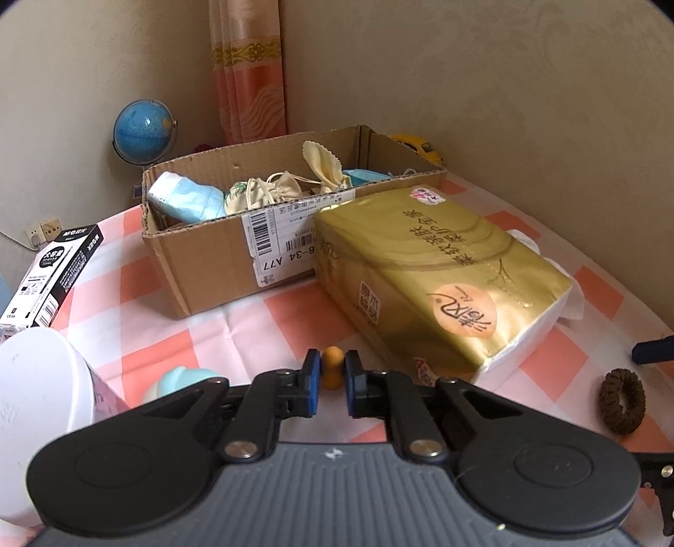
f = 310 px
Of the point at 91,254 and the point at 434,63, the one nearer the lens is the point at 91,254.
Relative to the camera, the point at 69,213 sits at a depth of eighty-four centimetres.
The point at 138,429 sits six centimetres from the camera.
